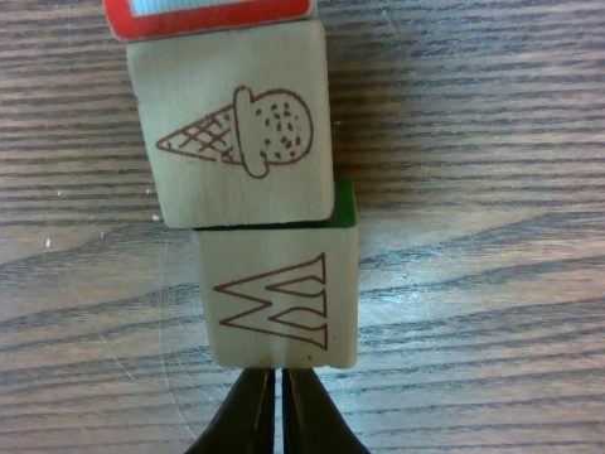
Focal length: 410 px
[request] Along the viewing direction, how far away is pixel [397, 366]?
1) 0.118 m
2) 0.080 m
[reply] 1)
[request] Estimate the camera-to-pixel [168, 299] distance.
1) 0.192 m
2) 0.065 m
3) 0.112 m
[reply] 3)
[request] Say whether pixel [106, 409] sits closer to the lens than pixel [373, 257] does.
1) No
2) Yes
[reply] 1)
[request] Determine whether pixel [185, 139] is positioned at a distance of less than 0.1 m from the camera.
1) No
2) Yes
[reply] 2)
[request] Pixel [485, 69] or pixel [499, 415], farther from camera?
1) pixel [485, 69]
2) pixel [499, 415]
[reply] 2)
